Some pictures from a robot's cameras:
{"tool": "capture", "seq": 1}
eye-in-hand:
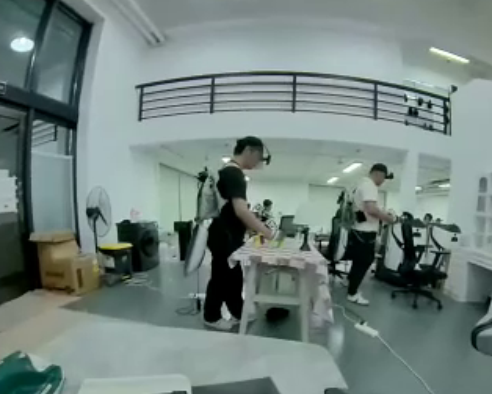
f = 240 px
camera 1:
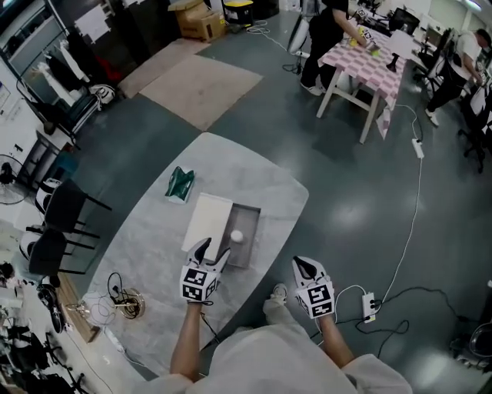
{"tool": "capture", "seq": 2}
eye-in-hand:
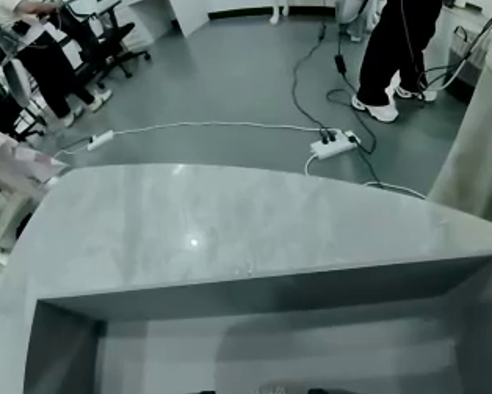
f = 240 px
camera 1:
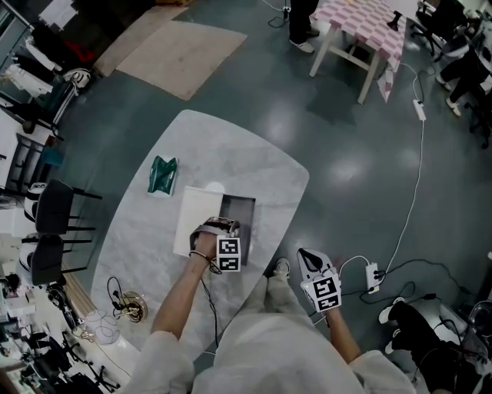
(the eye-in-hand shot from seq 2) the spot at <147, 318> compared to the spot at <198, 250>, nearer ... spot at <147, 318>
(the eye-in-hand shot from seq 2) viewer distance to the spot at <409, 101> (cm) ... 137
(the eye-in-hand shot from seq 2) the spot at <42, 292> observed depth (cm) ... 16
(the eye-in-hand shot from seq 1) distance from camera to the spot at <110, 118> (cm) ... 399
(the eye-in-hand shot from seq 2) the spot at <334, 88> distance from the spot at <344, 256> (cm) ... 167
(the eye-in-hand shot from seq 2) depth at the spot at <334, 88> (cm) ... 153
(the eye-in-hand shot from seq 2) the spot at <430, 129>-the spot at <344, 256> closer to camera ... spot at <344, 256>
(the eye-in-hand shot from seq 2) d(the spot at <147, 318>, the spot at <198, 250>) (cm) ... 5
